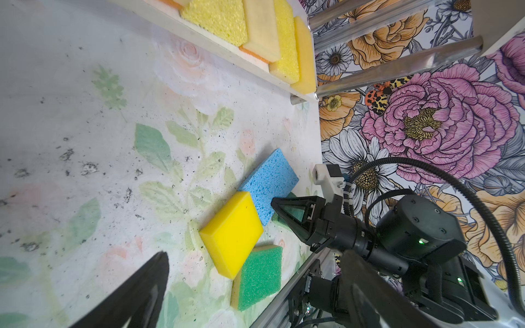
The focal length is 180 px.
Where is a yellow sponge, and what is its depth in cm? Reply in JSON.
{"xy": [230, 235], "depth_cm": 23.6}
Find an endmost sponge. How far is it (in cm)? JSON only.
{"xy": [305, 85], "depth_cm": 34.1}
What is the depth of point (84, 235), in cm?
14.4
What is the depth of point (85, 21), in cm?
15.4
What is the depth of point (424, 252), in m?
0.213
